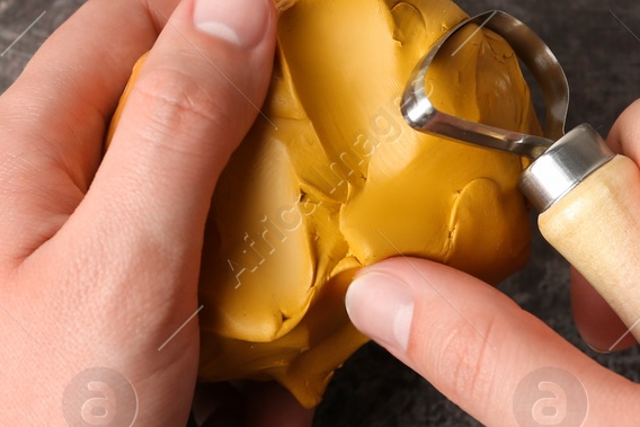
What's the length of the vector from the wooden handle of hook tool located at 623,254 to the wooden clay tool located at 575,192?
1.5cm
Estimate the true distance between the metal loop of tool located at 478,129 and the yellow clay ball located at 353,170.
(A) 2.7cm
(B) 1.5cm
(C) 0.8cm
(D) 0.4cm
A
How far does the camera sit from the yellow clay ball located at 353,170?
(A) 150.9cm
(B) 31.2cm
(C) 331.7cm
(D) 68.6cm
B
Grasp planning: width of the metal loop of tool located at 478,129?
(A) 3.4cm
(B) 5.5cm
A
